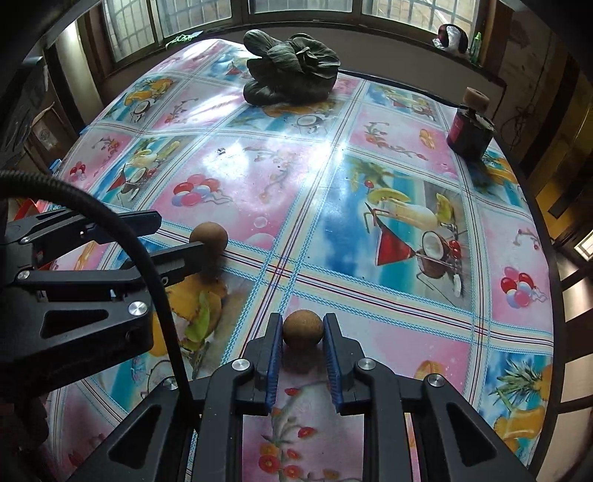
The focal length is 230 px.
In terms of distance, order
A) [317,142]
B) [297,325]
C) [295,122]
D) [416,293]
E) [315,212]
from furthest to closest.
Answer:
[295,122]
[317,142]
[315,212]
[416,293]
[297,325]

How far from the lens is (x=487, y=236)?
0.15m

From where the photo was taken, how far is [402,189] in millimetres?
178

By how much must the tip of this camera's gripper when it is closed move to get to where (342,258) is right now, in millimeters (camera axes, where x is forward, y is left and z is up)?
(18, -27, 40)

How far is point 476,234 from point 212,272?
217 millimetres

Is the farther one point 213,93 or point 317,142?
point 213,93

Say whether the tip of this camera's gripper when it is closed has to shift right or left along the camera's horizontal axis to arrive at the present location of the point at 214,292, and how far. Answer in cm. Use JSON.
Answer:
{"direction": "left", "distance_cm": 5.4}

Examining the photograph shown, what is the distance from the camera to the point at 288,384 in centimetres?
11.2

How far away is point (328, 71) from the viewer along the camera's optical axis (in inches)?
9.59

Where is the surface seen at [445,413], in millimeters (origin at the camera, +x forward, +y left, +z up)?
(47, -45, -45)

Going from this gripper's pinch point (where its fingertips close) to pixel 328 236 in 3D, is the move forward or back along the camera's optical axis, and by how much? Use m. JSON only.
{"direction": "forward", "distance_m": 0.025}

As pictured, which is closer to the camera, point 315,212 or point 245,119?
point 315,212

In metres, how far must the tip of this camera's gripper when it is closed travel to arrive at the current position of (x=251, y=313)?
0.03

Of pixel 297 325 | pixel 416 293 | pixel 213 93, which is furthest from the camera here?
pixel 213 93

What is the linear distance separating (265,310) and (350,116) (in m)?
0.25

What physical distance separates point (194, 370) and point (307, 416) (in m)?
0.07

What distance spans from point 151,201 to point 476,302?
0.939 feet

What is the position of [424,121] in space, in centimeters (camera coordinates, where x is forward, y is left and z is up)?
(25.3, -18.6, 21.1)

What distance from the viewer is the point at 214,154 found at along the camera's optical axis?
0.20m

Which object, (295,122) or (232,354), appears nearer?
(232,354)

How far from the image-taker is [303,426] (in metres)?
0.10

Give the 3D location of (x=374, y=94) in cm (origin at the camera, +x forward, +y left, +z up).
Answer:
(29.0, -12.7, 28.4)

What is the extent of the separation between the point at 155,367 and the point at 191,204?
0.13m

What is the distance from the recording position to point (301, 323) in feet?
0.36

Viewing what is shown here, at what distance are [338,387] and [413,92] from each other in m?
0.50

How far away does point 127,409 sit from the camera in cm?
9.7

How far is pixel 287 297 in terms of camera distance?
0.14 metres
